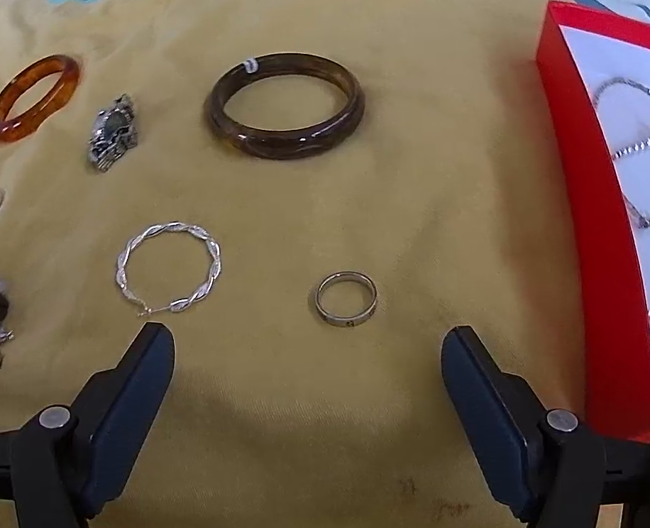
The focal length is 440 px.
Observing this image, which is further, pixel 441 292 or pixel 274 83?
pixel 274 83

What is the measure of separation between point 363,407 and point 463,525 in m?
0.04

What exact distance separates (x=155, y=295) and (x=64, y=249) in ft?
0.17

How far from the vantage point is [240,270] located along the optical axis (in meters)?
0.15

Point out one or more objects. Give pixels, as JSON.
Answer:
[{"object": "plain silver band ring", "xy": [346, 297]}]

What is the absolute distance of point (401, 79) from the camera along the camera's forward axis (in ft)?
0.65

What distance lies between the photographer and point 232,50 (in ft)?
0.74

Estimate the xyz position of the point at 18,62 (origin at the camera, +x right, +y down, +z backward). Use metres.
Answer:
(-0.245, -0.154, -0.258)

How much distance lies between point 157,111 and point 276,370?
150 millimetres

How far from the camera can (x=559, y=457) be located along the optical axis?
0.219 feet

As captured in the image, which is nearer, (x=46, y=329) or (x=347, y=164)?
(x=46, y=329)

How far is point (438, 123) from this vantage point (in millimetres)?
180

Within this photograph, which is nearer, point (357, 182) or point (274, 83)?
point (357, 182)

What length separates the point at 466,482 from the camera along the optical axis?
0.10 m

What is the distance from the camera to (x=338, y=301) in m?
0.14

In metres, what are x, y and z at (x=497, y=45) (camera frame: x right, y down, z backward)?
(0.098, -0.118, -0.208)

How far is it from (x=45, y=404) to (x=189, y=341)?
0.06 metres

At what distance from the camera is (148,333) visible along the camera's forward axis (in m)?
0.10
